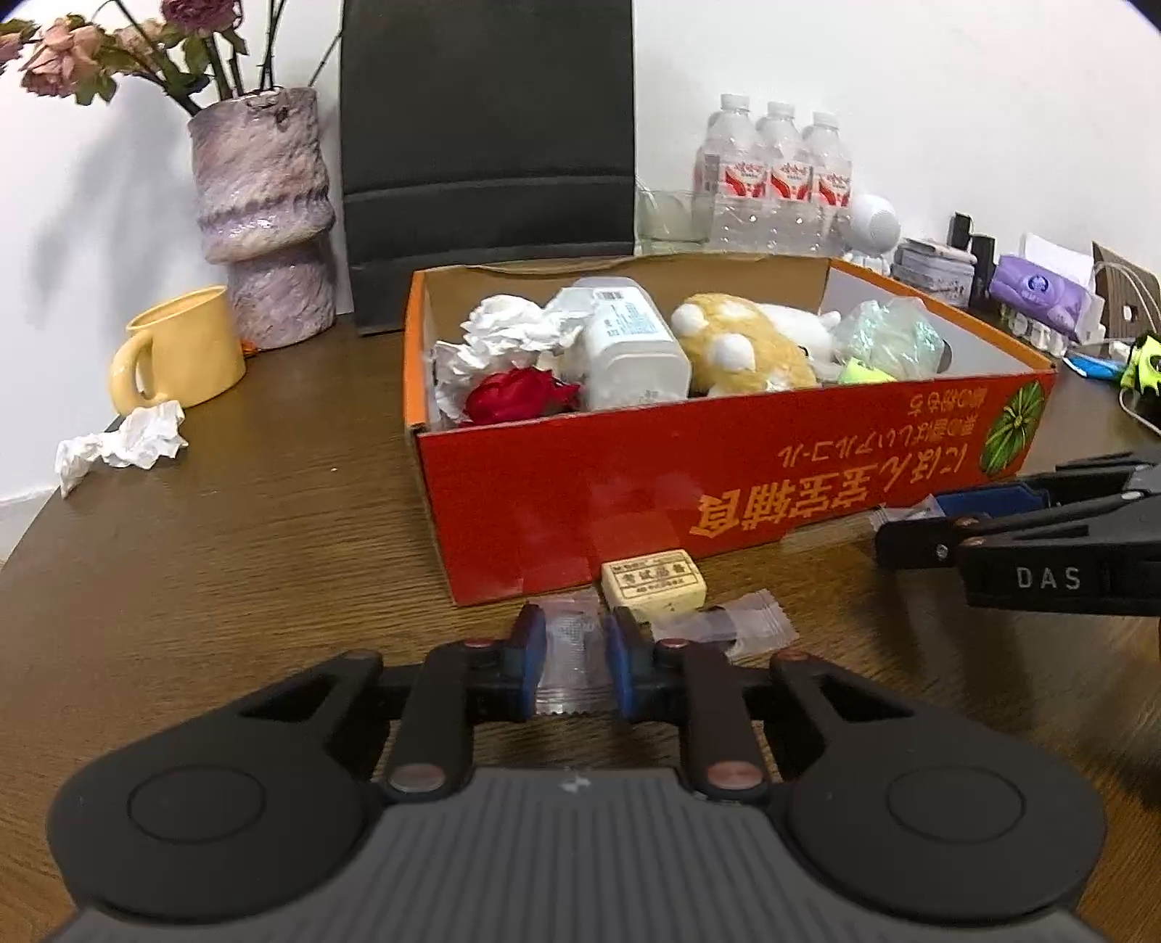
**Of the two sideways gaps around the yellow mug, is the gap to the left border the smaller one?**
Yes

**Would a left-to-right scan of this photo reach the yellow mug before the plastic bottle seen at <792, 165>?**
Yes

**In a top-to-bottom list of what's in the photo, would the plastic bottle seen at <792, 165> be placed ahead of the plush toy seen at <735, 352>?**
Yes

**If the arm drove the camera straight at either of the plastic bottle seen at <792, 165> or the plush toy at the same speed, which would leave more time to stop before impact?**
The plastic bottle

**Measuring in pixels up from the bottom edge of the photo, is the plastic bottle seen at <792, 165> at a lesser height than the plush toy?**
No

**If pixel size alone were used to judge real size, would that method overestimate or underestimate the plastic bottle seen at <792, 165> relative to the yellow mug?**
Underestimate

